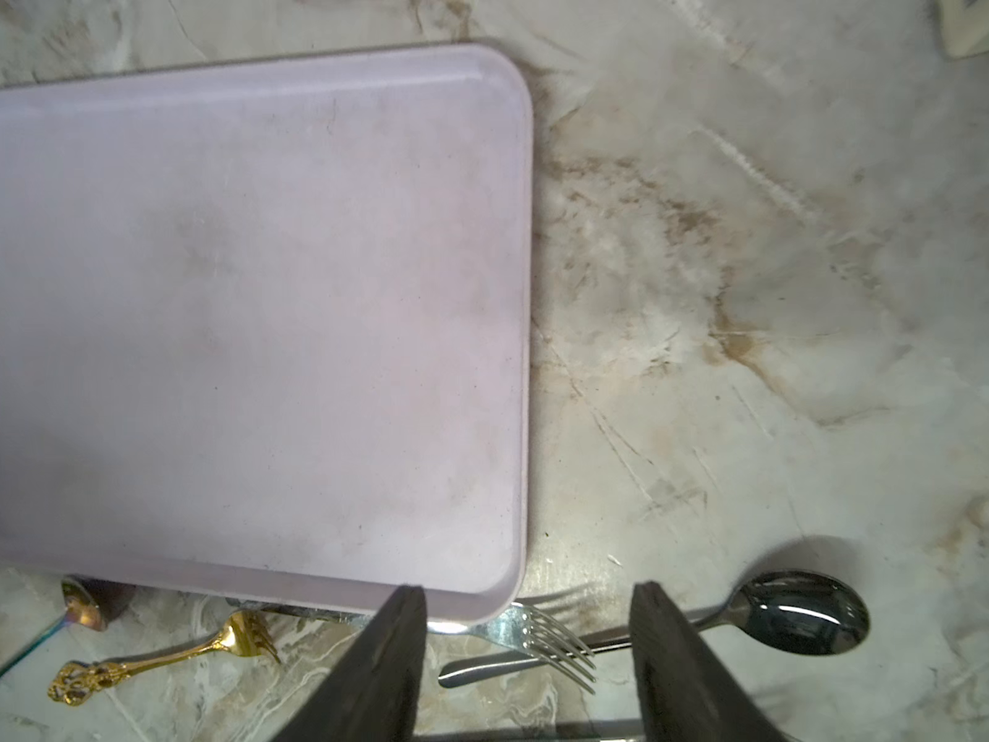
In this image, is the gold fork less than 5 inches from the tips of the fingers? Yes or no?

no

How far above or below the gripper's pointing line is the white bottle in the wrist camera image (inches)?

5.0 inches up

How far does the hand need to go straight ahead to be even with the white bottle (inches)?

5.5 inches

is the gripper right of the white bottle
Yes or no?

no

